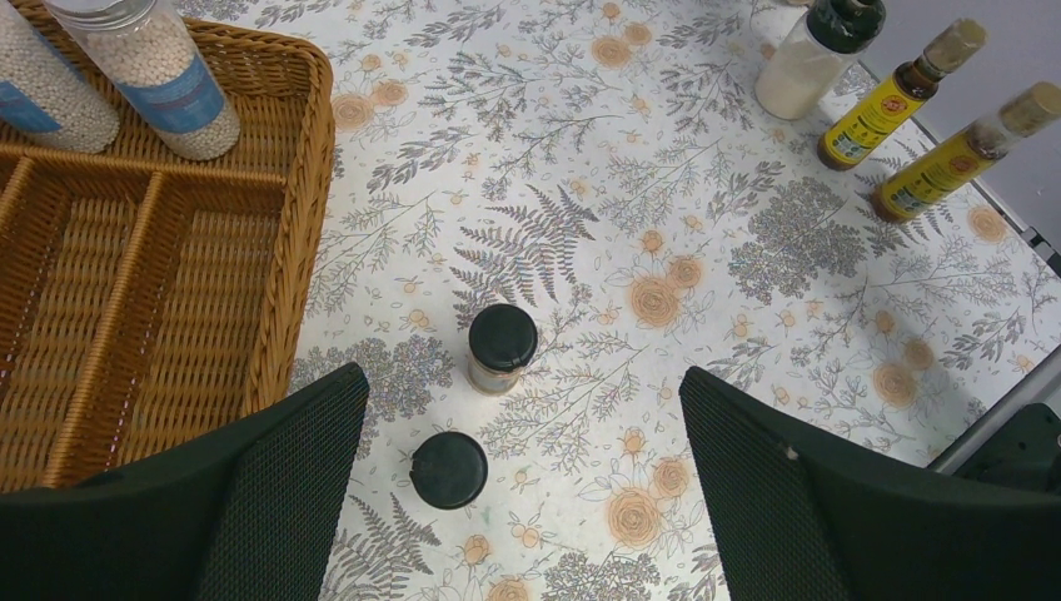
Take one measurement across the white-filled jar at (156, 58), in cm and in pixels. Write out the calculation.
Real size ~ 5.7 cm
Edges: (120, 90), (187, 32)
Size in the image = sqrt((187 - 120)**2 + (90 - 32)**2) = 89 px
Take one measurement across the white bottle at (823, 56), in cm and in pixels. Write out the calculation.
Real size ~ 5.9 cm
Edges: (792, 29), (842, 72)
Size in the image = sqrt((842 - 792)**2 + (72 - 29)**2) = 66 px
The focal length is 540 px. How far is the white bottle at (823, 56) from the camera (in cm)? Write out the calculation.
Distance = focal length * real size / size in the image = 540 * 5.9 / 66 = 48.3 cm
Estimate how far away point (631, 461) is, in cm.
40.8
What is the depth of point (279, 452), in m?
0.096
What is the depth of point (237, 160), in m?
0.437
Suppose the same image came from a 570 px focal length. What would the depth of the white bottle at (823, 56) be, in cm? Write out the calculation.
Distance = focal length * real size / size in the image = 570 * 5.9 / 66 = 51.0 cm
